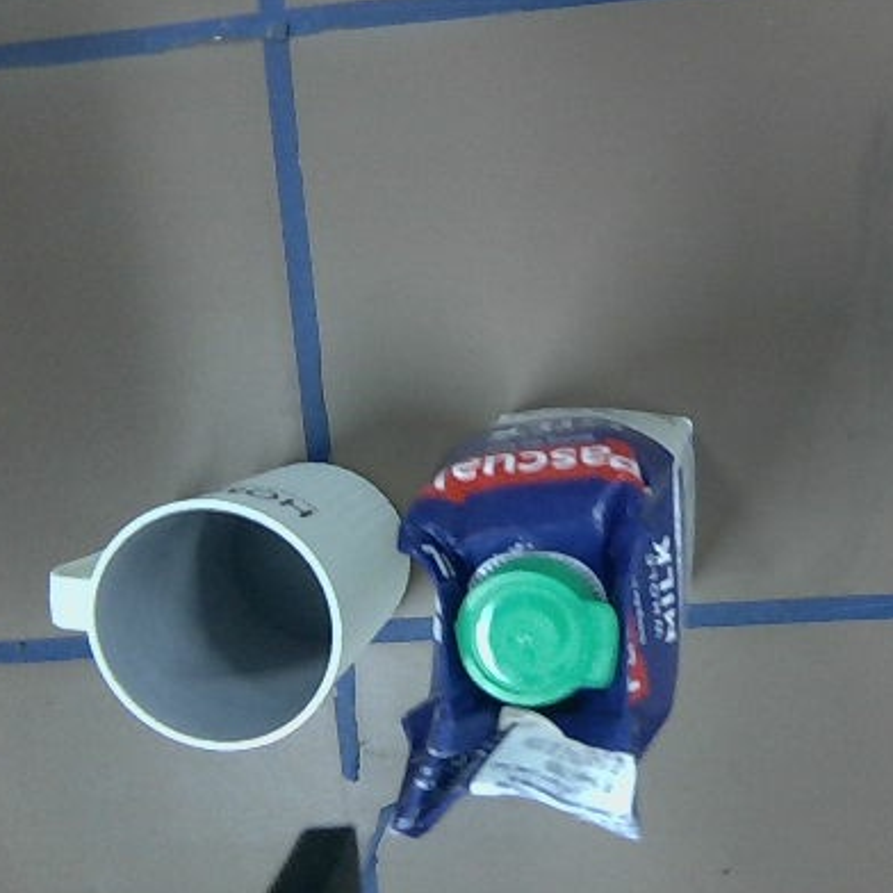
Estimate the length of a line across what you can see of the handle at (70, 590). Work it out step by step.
True size ≈ 2.2 cm
Opposite edges: (66, 627), (75, 561)
Apparent size = √((75 − 66)² + (627 − 561)²) = 67 px
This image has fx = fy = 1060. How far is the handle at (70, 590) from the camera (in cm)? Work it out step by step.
Depth = focal length × true size ÷ apparent size = 1060 × 2.2 ÷ 67 = 34.8 cm
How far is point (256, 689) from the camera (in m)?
0.378
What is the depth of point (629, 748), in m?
0.219
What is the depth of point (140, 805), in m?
0.450
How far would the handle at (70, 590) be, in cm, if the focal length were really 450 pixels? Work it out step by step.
Depth = focal length × true size ÷ apparent size = 450 × 2.2 ÷ 67 = 14.8 cm
